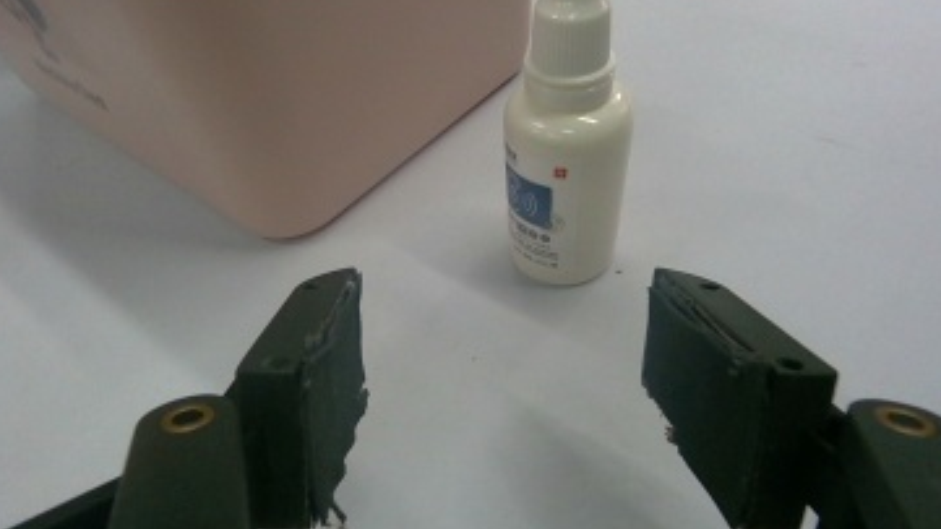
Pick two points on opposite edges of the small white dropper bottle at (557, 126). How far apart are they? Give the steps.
Real size ≈ 2.9 cm
Edges: (504, 126), (632, 126)
Apparent size = 632 - 504 = 128 px
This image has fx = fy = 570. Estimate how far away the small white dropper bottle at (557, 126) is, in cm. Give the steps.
Depth = focal length * real size / apparent size = 570 * 2.9 / 128 = 12.9 cm
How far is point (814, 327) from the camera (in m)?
0.147
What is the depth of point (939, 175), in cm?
17.7
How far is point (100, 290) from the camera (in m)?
0.184
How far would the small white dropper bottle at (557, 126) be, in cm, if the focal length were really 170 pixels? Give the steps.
Depth = focal length * real size / apparent size = 170 * 2.9 / 128 = 3.9 cm
